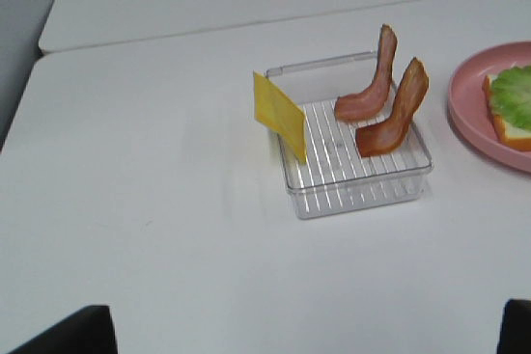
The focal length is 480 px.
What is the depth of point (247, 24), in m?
0.691
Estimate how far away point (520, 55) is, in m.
0.564
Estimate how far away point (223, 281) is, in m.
0.417
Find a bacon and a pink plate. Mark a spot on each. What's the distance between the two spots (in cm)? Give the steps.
Bacon: pixel (354, 106), depth ≈ 53.3 cm
Pink plate: pixel (466, 96), depth ≈ 54.2 cm
Gap across the image ≈ 12.8 cm
Depth gap = 54.2 - 53.3 = 0.9 cm
Distance = sqrt(gap across the image^2 + depth gap^2) = sqrt(12.8^2 + 0.9^2) = 12.8 cm
